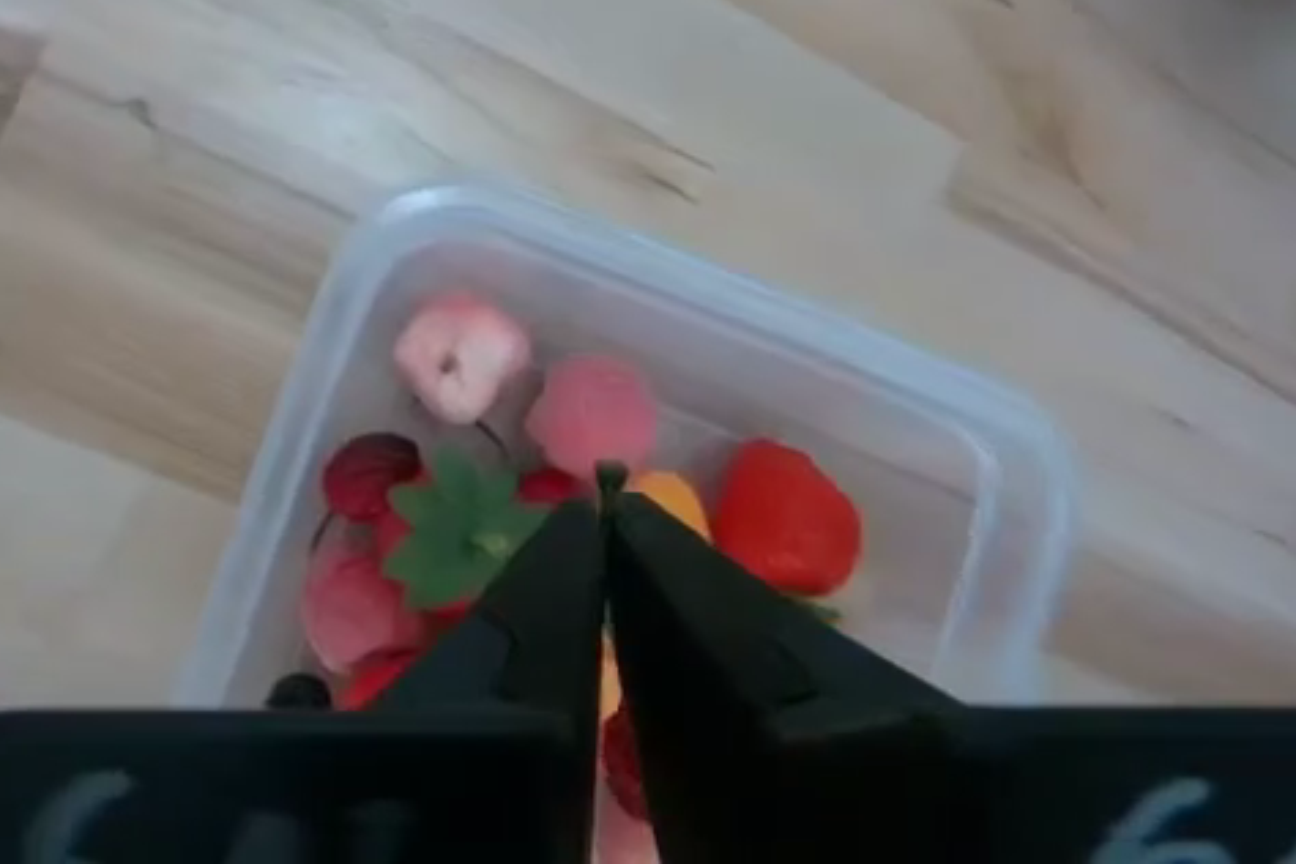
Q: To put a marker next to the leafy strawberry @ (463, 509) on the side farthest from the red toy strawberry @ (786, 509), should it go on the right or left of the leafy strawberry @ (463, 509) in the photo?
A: left
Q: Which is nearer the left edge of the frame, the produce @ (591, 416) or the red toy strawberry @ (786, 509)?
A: the produce
